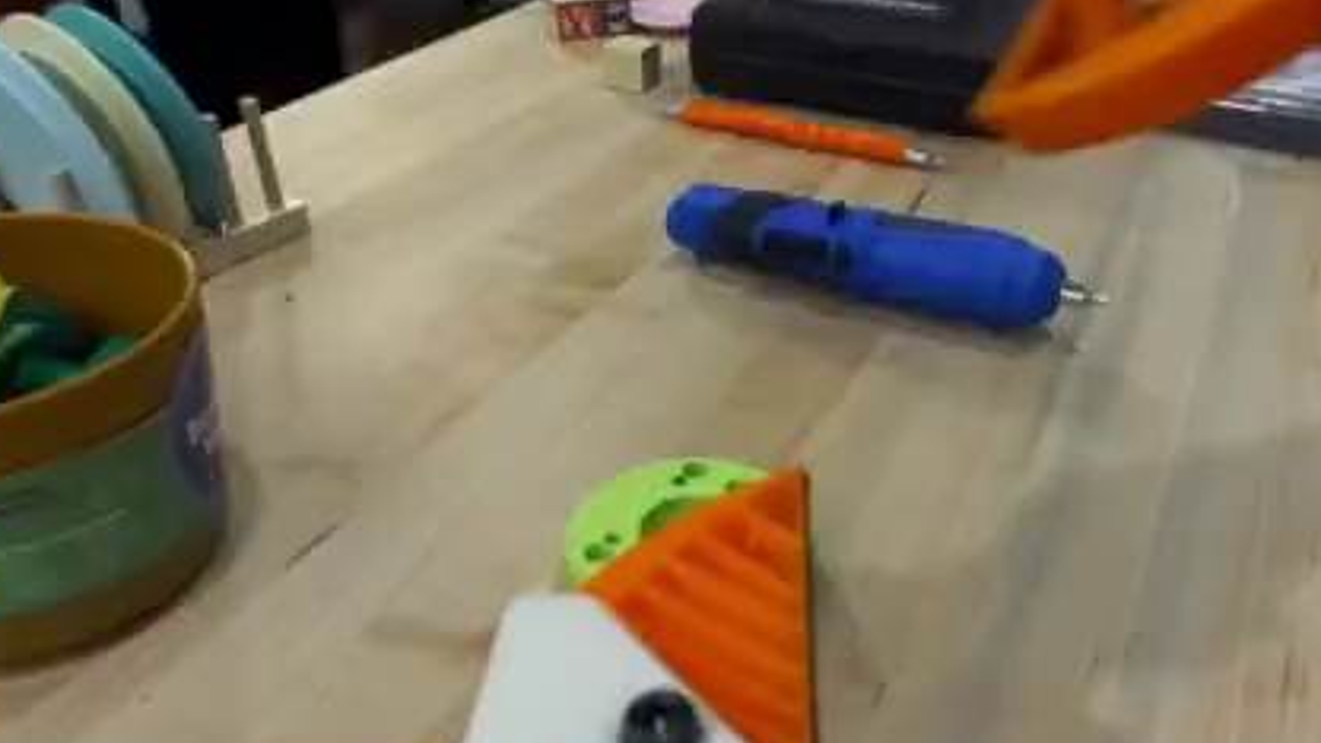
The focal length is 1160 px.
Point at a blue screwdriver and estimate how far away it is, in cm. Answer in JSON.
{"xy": [868, 249], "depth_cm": 56.2}
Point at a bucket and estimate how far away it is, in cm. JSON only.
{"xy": [11, 442], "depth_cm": 31.5}
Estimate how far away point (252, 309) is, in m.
0.551
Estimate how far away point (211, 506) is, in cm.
39.4
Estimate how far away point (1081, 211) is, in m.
0.699
